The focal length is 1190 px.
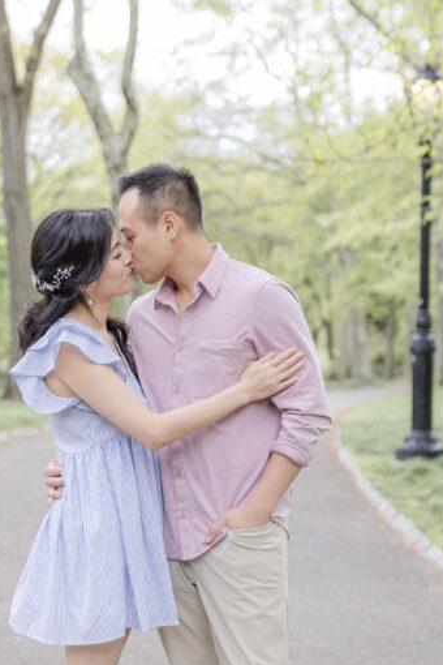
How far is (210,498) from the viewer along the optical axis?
3.32 meters

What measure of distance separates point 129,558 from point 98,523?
0.13 m

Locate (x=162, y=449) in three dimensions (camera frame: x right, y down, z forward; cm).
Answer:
(-17, 34, 342)

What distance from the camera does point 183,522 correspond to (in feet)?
11.0

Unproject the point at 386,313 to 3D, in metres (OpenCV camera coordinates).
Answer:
(6.96, -0.77, 51.10)

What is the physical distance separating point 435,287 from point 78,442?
2756 centimetres

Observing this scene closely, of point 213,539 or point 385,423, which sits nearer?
point 213,539

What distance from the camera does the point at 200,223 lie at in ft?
11.1

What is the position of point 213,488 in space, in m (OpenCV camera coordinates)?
(-0.02, 0.44, 3.32)

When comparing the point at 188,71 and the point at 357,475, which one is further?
the point at 188,71

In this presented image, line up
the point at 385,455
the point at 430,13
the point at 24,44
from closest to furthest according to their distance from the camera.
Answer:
the point at 430,13 < the point at 385,455 < the point at 24,44

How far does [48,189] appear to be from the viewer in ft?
142

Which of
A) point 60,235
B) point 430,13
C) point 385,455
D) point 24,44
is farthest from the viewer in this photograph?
point 24,44

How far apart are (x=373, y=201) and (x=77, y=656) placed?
24.2 meters

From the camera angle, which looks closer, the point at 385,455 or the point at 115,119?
the point at 385,455

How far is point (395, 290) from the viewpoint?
112ft

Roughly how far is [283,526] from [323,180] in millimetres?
13431

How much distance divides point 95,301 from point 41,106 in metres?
38.2

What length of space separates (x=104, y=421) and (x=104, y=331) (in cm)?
26

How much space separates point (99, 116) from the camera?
20.8 metres

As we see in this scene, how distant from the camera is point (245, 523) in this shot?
10.7ft

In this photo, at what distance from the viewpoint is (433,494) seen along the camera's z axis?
37.9 feet

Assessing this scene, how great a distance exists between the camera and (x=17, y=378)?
3.22 m
